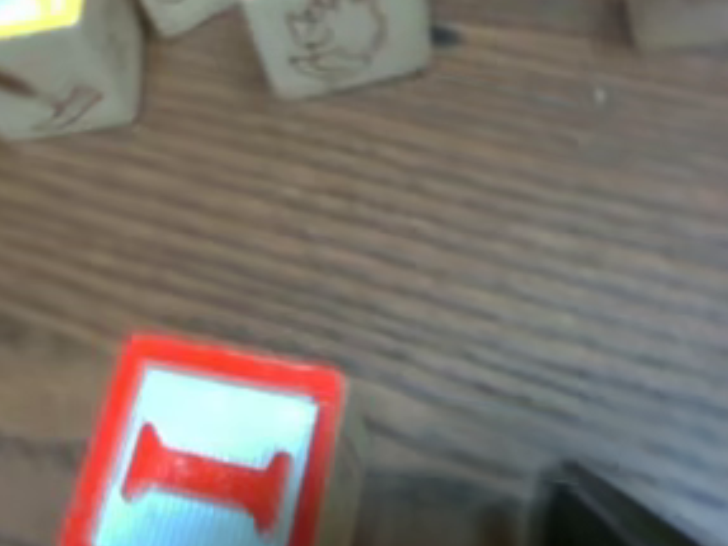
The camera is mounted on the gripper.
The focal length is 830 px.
From where this photo was taken, how far away is the point at 290,158? A rough figure will do.
=> Approx. 6 inches.
What's the range from the camera to the point at 721,90? A rough figure will do.
=> Approx. 6 inches.
What's the as-the-crow-flies distance from the point at 381,328 to the point at 52,298? A rough figure will do.
=> Approx. 2 inches.
What's the camera depth reading for the point at 381,328? A rough figure will do.
=> Approx. 5 inches.
